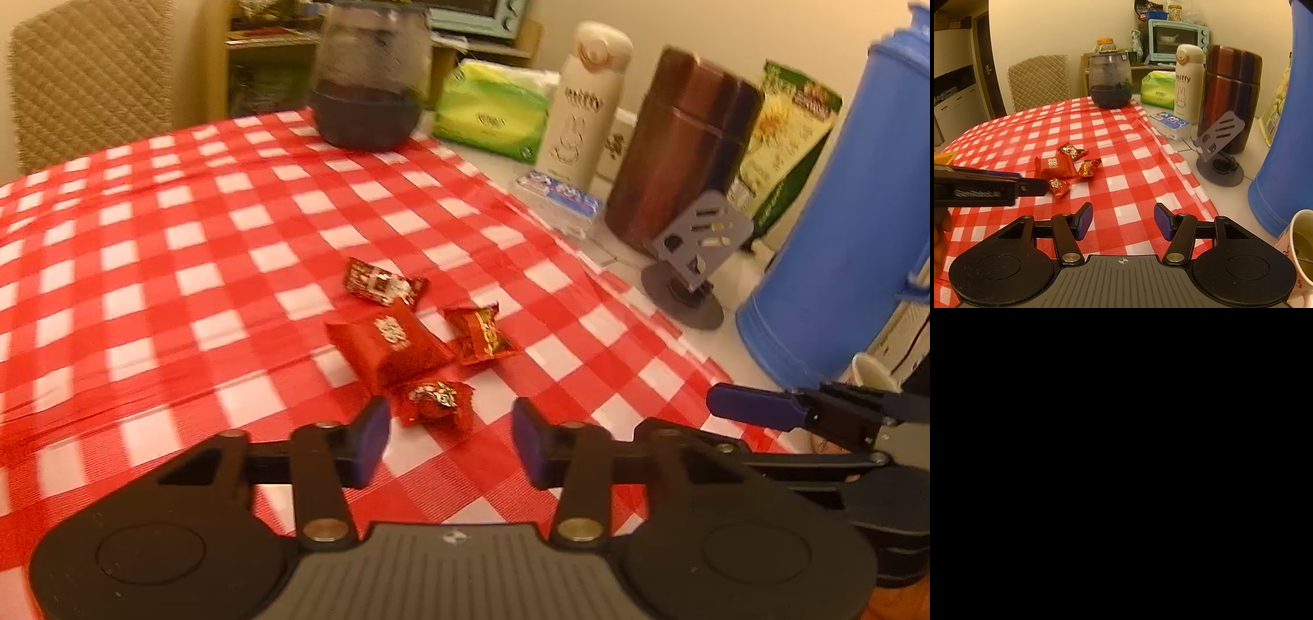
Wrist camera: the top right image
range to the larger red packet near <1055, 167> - 26 cm
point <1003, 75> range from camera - 107 cm
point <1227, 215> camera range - 20 cm
